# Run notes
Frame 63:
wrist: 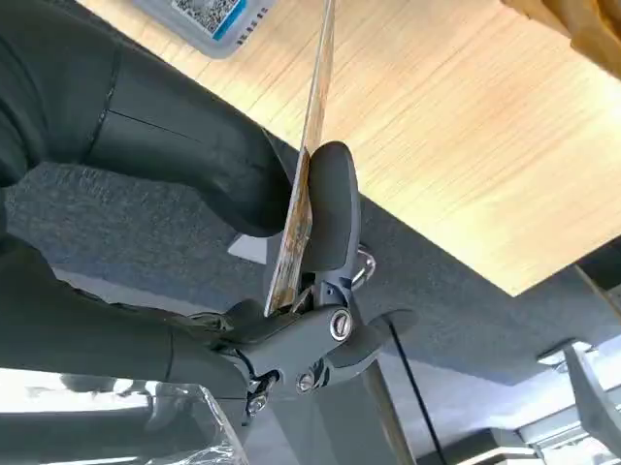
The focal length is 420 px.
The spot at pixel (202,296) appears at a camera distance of 1.70 m.
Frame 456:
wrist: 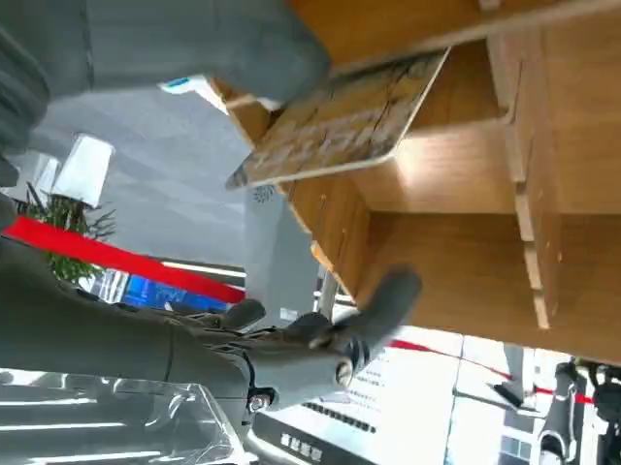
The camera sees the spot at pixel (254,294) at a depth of 1.20 m.
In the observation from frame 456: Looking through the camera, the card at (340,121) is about 0.11 m away.
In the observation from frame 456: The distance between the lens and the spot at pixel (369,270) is 0.24 m.
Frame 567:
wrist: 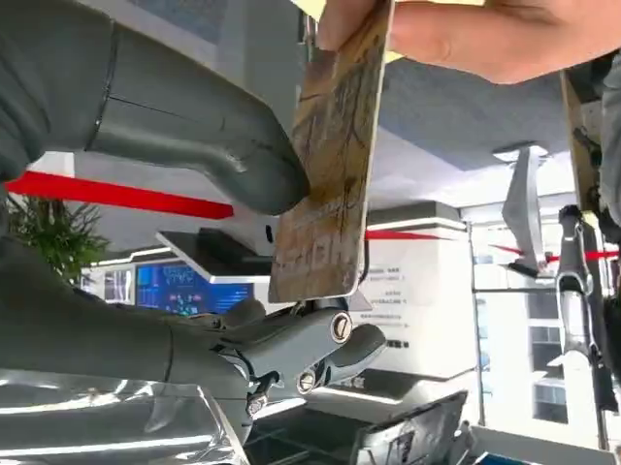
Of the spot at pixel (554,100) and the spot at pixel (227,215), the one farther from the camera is the spot at pixel (554,100).
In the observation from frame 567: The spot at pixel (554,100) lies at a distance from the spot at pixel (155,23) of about 2.40 m.
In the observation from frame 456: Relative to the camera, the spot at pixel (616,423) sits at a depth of 1.56 m.
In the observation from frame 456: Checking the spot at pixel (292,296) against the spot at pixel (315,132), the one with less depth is the spot at pixel (315,132).
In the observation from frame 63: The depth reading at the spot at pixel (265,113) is 0.26 m.
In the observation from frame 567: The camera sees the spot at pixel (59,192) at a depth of 0.89 m.
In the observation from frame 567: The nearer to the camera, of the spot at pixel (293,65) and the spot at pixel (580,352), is the spot at pixel (293,65).
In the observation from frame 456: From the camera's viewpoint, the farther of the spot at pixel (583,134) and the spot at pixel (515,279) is the spot at pixel (515,279).
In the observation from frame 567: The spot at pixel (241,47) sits 1.18 m from the camera.
